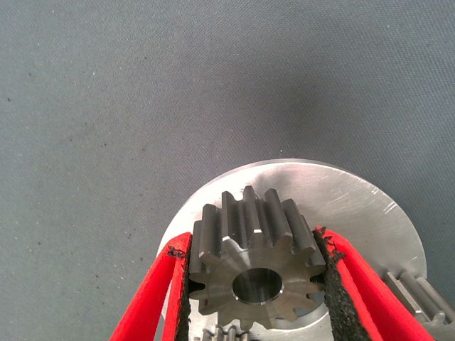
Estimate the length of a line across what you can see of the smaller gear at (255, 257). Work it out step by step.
Physical span ≈ 3.9 cm
Endpoints: (190, 259), (322, 256)
Span in pixels = √((322 - 190)² + (259 - 256)²) = 132 px
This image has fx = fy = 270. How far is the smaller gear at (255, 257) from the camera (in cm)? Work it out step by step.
Depth = focal length · physical span / span in pixels = 270 · 3.9 / 132 = 8.0 cm
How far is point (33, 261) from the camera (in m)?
0.162
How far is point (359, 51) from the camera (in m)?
0.122
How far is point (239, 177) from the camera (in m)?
0.128
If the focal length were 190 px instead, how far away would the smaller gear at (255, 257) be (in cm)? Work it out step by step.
Depth = focal length · physical span / span in pixels = 190 · 3.9 / 132 = 5.6 cm
